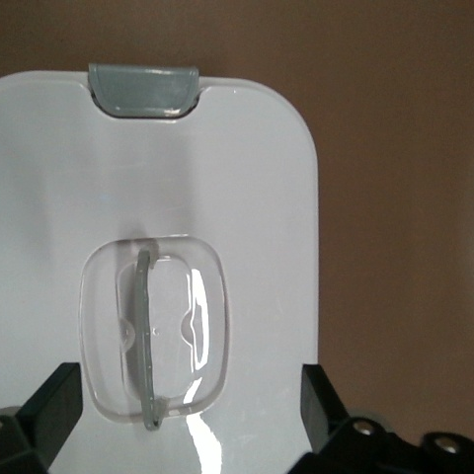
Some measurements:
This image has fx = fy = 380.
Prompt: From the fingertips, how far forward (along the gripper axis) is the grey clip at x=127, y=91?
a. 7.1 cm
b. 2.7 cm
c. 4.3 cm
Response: a. 7.1 cm

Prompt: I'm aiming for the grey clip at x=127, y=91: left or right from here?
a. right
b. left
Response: b. left

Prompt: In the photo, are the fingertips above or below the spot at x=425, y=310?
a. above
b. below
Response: b. below

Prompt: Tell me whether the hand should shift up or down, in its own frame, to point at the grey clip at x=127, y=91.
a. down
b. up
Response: b. up

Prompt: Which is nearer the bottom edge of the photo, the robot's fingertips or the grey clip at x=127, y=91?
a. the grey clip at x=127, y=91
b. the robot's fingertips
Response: b. the robot's fingertips

